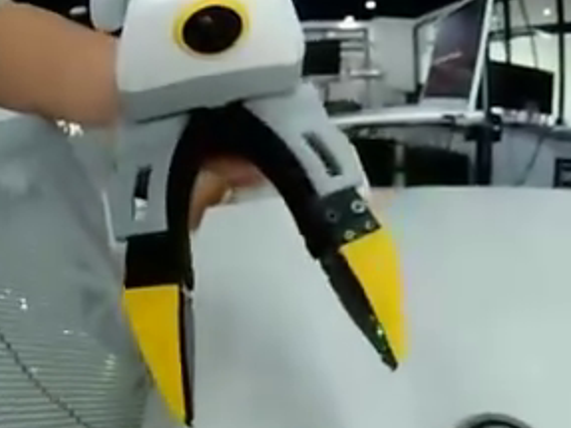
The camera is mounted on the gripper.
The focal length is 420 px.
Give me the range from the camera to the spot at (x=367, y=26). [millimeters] approx. 4307 mm
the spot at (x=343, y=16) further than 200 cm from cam yes
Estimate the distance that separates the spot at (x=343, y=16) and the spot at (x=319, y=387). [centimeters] approx. 495.7 cm
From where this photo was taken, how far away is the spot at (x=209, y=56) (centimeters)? approx. 16.1 cm
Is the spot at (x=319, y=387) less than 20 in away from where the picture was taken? yes
